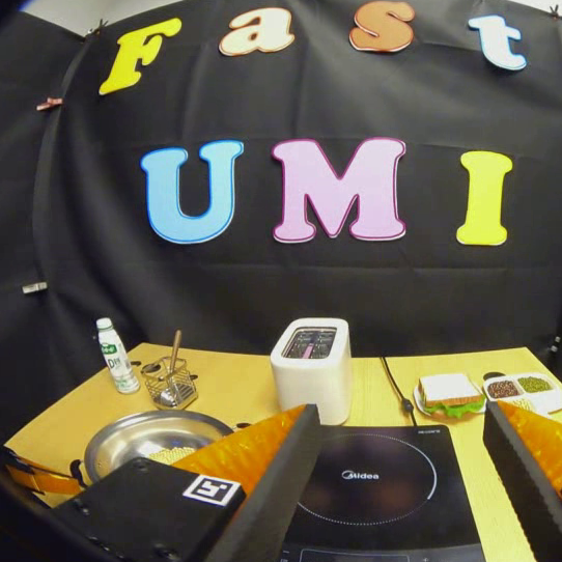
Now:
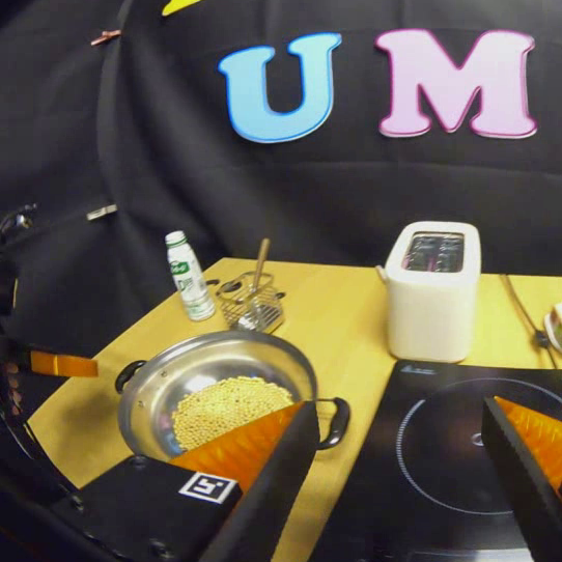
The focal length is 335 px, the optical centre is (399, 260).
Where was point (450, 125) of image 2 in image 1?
[332, 232]
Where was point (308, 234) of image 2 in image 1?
[214, 325]
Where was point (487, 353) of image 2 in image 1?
[363, 416]
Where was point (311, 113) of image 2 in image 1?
[216, 219]
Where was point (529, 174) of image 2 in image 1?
[401, 270]
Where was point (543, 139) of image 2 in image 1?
[413, 238]
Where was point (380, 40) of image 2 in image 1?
[275, 151]
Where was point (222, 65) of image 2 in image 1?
[143, 162]
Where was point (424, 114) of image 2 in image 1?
[310, 222]
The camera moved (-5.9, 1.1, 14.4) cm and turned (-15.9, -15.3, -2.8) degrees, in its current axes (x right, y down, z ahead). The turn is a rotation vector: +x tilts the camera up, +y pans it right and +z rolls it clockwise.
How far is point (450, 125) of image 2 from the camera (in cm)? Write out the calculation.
In image 1: (332, 232)
Lens distortion: too large to triangulate
Estimated depth ~ 72.7 cm
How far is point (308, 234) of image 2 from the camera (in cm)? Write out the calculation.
In image 1: (214, 325)
Lens distortion: too large to triangulate
Estimated depth ~ 88.6 cm
